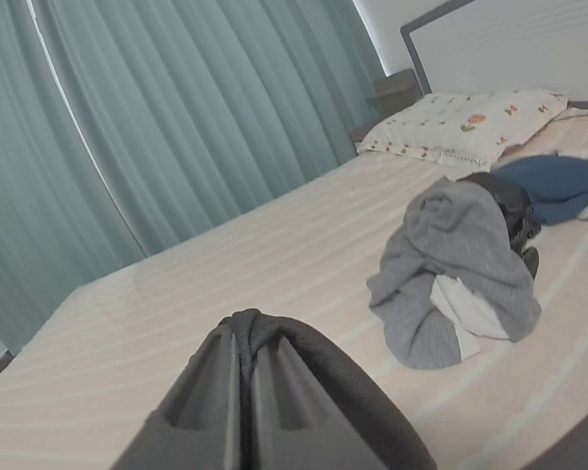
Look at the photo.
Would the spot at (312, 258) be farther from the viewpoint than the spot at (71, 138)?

no

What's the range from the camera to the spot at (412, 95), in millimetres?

The camera is 1222 mm from the spot at (412, 95).

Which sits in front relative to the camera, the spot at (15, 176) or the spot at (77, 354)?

the spot at (77, 354)

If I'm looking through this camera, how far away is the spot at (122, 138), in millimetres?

1152 mm, roughly.

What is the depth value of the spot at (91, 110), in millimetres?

1051 mm.

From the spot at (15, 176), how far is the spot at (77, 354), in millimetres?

Straight line: 1309 mm.

